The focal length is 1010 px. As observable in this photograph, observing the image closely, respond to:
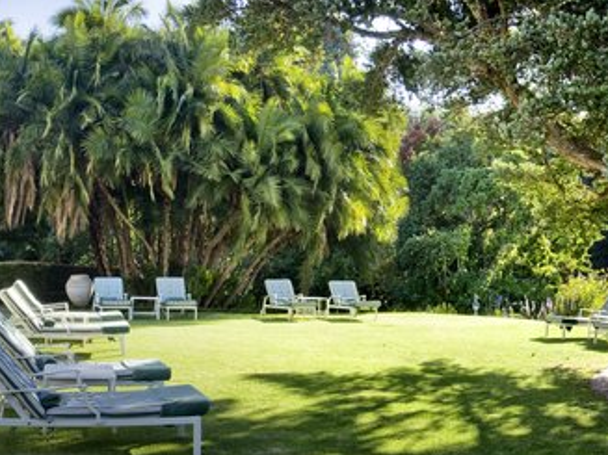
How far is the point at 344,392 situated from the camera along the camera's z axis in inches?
419

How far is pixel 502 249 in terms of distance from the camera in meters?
27.8

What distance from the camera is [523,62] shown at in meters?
10.3

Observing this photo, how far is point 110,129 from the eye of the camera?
914 inches

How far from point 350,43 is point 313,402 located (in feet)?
20.9

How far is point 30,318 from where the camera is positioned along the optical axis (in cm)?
1251

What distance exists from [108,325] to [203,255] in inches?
527

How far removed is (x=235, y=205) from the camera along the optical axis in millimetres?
24909

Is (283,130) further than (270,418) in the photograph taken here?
Yes

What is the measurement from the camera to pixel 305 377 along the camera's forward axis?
38.1 feet

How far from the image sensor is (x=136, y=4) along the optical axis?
25320mm

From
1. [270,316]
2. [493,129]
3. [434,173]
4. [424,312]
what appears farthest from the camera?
[434,173]

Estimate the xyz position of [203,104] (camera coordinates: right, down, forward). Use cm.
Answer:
(-234, -286, 2346)

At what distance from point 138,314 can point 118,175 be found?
3.74 m

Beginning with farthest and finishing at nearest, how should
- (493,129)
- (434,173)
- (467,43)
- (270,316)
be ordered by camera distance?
(434,173) > (270,316) > (493,129) > (467,43)

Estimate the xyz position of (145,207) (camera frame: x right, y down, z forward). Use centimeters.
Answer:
(-402, -52, 2556)

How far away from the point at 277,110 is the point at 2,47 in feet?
22.9

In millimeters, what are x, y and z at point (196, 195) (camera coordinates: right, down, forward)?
(-2553, -746, 23815)

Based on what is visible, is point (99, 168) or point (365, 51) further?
point (99, 168)

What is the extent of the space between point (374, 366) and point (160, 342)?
3571mm

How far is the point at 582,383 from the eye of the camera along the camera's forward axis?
1182 centimetres

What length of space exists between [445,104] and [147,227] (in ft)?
44.7

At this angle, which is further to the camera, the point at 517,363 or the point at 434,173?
the point at 434,173
